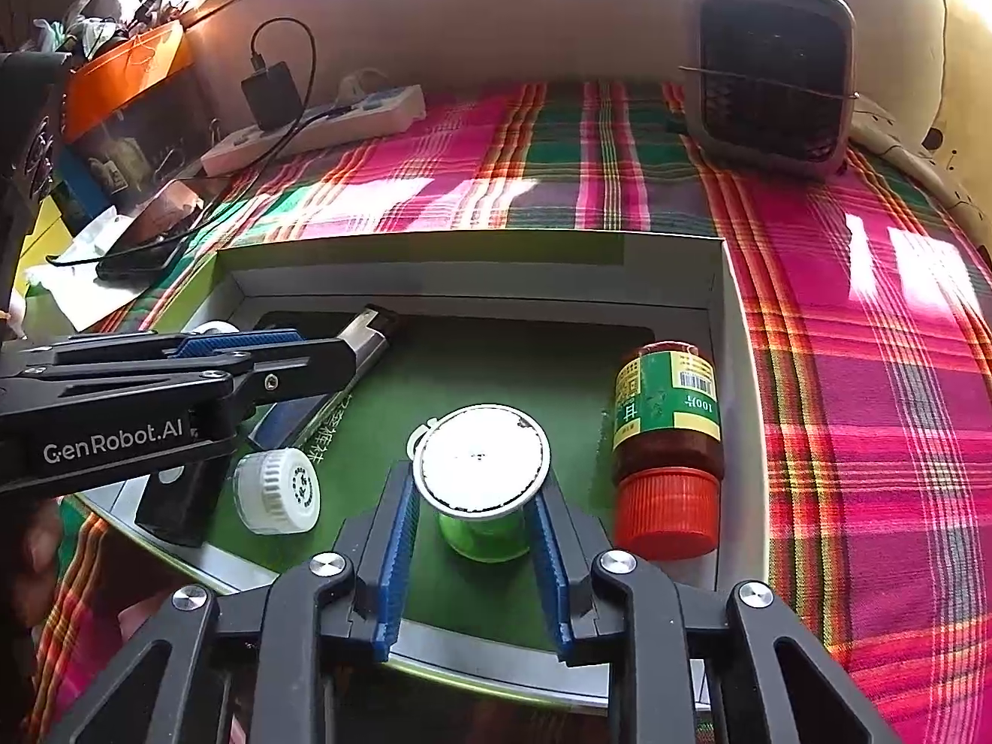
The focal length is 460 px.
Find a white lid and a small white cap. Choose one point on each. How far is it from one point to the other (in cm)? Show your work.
White lid: at (483, 461), depth ≈ 11.2 cm
Small white cap: at (275, 485), depth ≈ 12.5 cm
Difference in the image plane ≈ 6.2 cm
Depth difference = 12.5 - 11.2 = 1.3 cm
Straight-line distance = √(difference in the image plane² + depth difference²) = √(6.2² + 1.3²) = 6.3 cm
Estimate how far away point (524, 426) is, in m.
0.117
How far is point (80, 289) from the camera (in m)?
0.258
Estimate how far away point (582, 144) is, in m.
0.297
